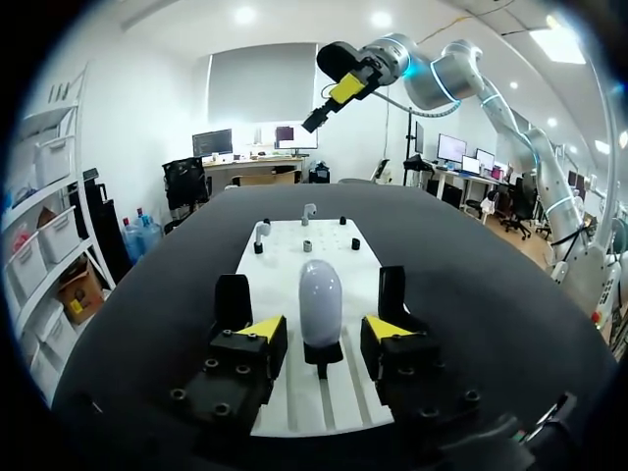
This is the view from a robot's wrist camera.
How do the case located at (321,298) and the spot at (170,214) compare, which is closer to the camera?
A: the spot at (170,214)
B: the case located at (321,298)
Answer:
B
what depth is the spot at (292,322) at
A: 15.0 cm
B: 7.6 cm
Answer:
A
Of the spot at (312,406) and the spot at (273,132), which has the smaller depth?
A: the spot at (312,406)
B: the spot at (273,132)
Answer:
A
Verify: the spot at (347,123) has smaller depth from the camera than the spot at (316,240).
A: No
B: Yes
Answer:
A
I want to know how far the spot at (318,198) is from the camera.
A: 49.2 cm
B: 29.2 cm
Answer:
A
